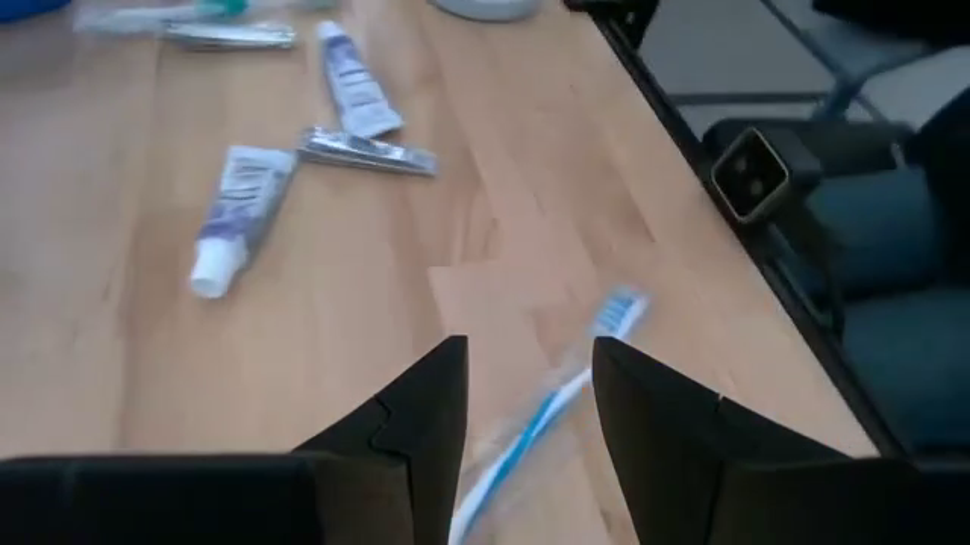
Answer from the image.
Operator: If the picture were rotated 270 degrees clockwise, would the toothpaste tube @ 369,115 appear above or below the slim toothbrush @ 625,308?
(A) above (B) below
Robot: (B)
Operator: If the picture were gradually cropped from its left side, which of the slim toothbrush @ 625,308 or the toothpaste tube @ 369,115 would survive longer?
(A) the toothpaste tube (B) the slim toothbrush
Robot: (B)
